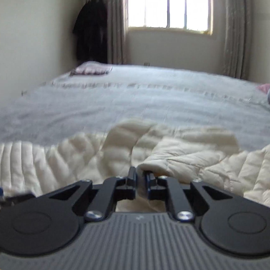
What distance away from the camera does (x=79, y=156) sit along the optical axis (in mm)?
277

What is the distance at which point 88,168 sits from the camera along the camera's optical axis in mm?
271

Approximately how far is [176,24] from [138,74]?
68.39 inches

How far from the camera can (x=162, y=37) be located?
1.96 m

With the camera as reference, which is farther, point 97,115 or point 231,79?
point 231,79

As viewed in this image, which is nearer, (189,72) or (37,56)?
(189,72)

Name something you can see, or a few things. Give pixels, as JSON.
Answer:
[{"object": "jacket", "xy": [179, 157]}]

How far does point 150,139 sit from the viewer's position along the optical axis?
0.29m

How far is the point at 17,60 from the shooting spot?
1097 millimetres

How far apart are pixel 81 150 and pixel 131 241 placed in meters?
0.27

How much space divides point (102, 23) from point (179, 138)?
7.518ft

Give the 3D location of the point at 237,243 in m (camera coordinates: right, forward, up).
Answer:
(0.034, 0.034, -0.037)

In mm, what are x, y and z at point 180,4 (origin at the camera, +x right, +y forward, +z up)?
(695, 1691, 2040)

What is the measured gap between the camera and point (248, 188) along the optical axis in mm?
182

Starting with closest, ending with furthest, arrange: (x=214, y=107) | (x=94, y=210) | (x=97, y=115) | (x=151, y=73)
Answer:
(x=94, y=210) → (x=97, y=115) → (x=214, y=107) → (x=151, y=73)

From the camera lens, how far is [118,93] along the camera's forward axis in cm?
65.5

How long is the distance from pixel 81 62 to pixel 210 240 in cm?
248.8

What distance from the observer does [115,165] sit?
0.26 m
